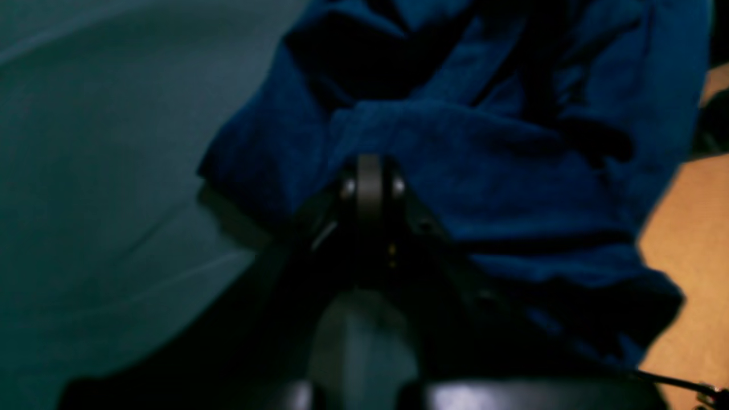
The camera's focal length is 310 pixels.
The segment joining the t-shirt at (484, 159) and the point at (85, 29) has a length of 20 cm.
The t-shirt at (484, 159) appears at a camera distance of 14 cm.
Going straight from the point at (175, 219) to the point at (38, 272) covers 6 cm.
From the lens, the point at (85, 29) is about 14 cm away.
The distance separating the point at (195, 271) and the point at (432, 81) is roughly 15 cm.
